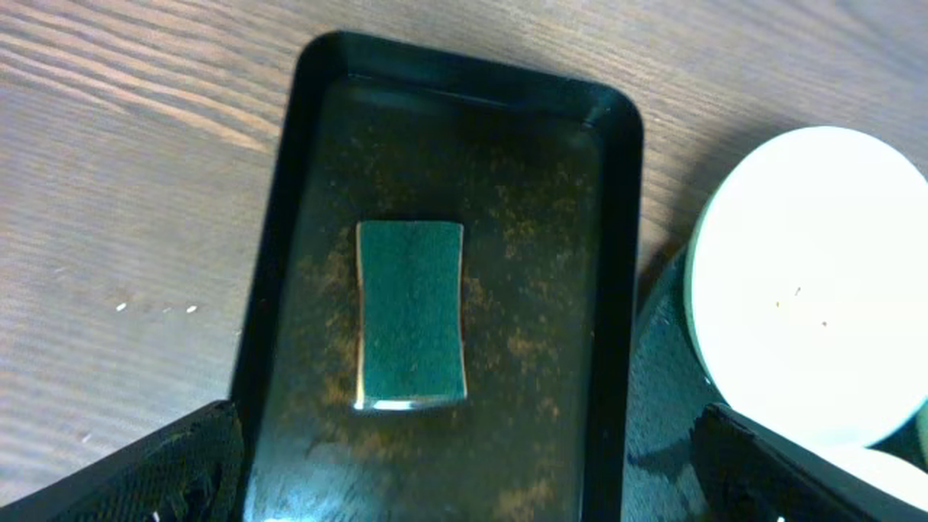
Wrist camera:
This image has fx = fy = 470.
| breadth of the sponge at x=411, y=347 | 4.8 cm |
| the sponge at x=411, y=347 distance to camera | 23.0 cm |
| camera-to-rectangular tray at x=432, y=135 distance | 27.9 cm |
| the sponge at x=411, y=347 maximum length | 9.2 cm |
